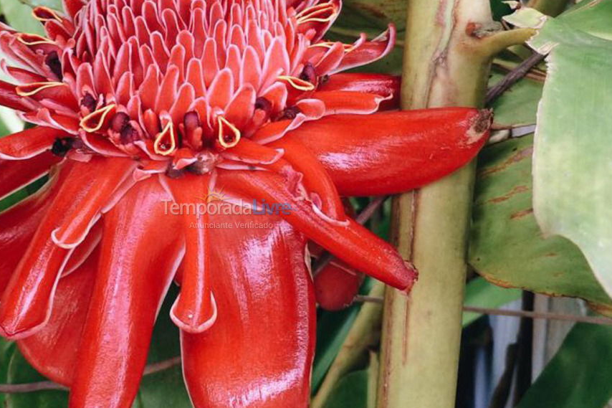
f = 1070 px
> Estimate depth: the thin twig at [530, 314].
About 37.7 cm from the camera.
> How far is the red petal at [395, 147] from me, looking through this camera?
It's about 33.0 cm away.
> Give me the depth of the point at [69, 339].
Its depth is about 34.1 cm.
